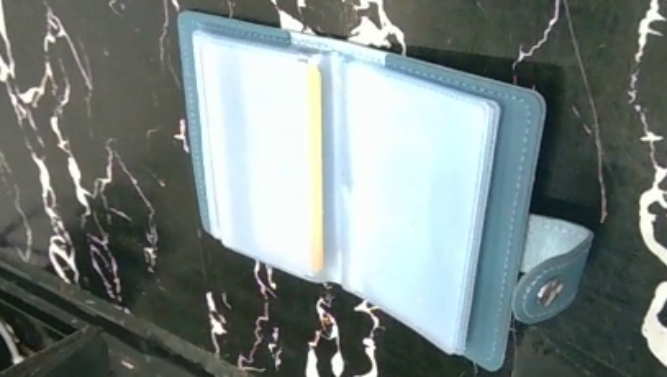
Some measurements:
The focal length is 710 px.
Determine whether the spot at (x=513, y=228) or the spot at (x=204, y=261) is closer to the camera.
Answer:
Of the spot at (x=513, y=228) and the spot at (x=204, y=261), nearest the camera position is the spot at (x=513, y=228).
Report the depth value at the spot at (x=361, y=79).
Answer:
From the viewpoint of this photo, the spot at (x=361, y=79) is 9.7 inches away.
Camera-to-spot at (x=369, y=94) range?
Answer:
From the lens, the spot at (x=369, y=94) is about 9.6 inches away.
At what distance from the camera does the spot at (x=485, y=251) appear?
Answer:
The spot at (x=485, y=251) appears at a camera distance of 9.2 inches.
